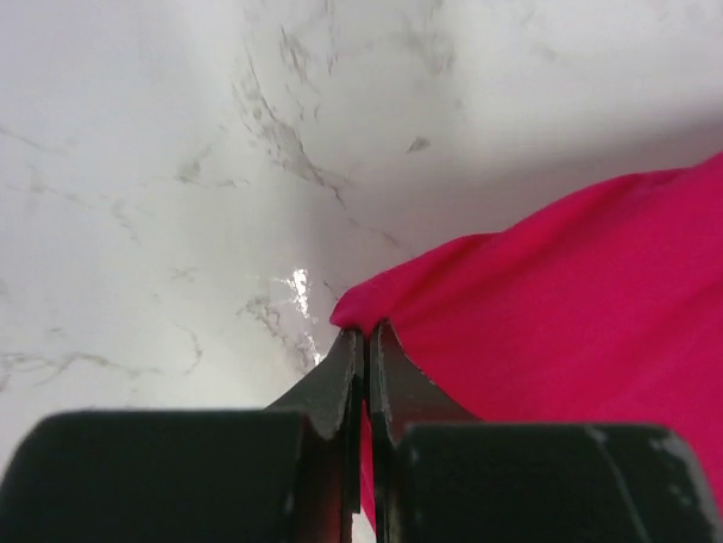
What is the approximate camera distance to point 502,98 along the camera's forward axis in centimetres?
22.4

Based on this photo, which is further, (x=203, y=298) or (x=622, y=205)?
(x=203, y=298)

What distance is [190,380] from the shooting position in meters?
0.241

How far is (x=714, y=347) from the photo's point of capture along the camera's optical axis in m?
0.223

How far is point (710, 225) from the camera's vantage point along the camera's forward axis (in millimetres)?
208

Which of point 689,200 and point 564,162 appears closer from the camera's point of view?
point 689,200

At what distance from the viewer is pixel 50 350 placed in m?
0.235

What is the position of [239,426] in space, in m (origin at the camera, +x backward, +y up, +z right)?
(-0.034, -0.011, -0.009)

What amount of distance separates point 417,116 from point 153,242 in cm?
14.2

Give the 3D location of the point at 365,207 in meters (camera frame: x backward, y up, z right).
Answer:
(-0.230, 0.031, 0.002)

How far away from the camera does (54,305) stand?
0.231 m

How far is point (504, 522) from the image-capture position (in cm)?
2.9

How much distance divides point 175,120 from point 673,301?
251mm

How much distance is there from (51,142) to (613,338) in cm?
28.0

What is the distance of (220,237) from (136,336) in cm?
6.7

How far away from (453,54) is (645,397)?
192 millimetres

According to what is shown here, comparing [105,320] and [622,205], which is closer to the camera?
[622,205]

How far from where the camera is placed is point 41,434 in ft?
0.113

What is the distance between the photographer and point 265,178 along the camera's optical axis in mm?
225

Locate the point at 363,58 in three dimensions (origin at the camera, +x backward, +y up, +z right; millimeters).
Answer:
(-218, 100, 1)

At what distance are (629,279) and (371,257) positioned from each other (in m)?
0.122
